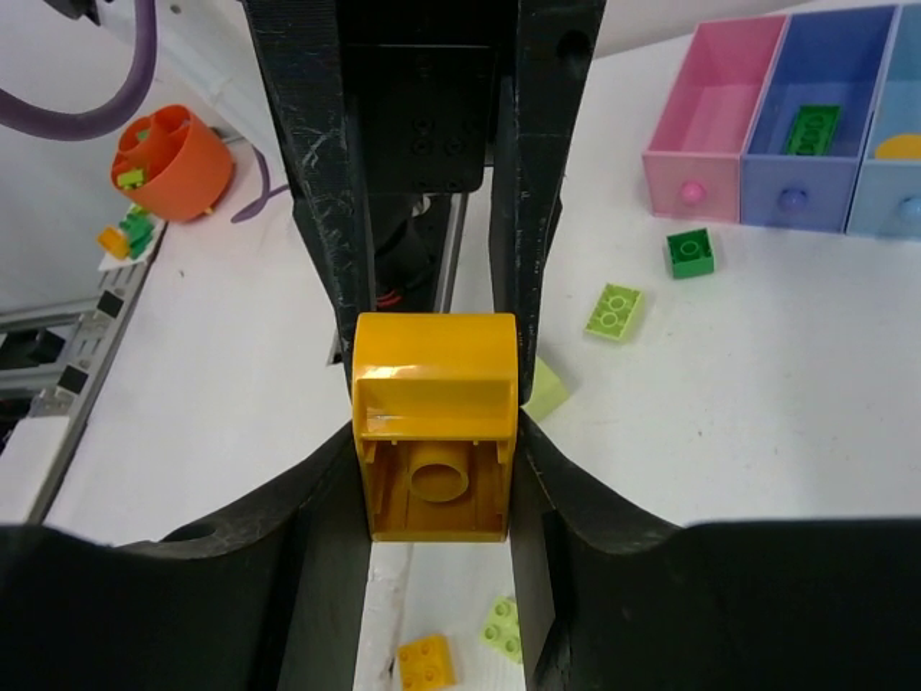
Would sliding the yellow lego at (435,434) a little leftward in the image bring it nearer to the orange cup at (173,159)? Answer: yes
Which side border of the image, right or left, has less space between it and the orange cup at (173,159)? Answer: left
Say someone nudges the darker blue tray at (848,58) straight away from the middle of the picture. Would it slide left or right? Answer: right
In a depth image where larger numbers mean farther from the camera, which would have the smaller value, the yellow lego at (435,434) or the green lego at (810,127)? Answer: the yellow lego
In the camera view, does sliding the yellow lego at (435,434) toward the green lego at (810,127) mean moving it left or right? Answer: right
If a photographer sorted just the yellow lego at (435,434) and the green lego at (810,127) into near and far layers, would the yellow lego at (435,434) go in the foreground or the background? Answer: the foreground
